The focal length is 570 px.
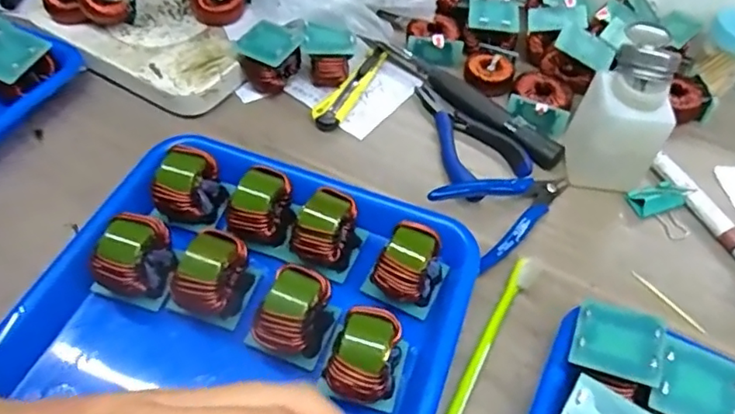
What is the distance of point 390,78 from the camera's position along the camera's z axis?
524 millimetres

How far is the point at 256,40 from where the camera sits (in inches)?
18.79

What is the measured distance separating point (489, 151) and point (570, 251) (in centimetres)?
10.6

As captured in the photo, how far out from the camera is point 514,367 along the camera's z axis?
366mm

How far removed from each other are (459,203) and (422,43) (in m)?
0.17

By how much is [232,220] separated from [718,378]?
0.30m

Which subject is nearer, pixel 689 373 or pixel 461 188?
pixel 689 373

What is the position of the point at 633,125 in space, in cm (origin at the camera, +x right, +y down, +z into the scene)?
(18.9, -5.8, 40.2)

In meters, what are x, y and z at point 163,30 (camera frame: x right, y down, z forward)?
(-0.181, -0.157, 0.510)

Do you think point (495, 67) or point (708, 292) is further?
point (495, 67)

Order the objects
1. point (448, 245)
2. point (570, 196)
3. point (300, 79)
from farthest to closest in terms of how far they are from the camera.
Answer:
1. point (300, 79)
2. point (570, 196)
3. point (448, 245)

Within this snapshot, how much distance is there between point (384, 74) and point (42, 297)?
1.062 feet

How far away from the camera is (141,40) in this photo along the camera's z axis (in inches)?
19.66

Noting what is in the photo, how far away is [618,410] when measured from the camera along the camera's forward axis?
299 millimetres

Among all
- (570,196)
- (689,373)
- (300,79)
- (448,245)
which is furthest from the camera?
(300,79)

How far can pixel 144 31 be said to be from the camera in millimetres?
507

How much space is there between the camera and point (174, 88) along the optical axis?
1.523 feet

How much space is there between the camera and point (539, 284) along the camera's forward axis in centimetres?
39.9

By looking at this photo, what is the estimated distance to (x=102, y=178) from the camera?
439 millimetres

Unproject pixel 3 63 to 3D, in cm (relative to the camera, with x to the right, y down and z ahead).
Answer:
(-27.7, -11.0, 44.0)

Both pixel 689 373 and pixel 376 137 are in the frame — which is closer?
pixel 689 373

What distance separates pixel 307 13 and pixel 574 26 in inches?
9.19

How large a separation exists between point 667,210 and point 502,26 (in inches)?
8.24
